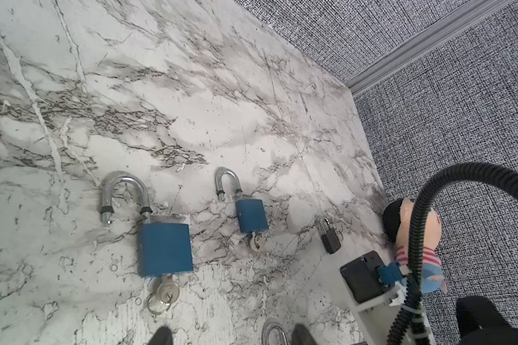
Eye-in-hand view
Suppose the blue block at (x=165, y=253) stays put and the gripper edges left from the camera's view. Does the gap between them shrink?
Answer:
yes
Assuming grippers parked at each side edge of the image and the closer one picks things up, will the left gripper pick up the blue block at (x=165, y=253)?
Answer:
yes
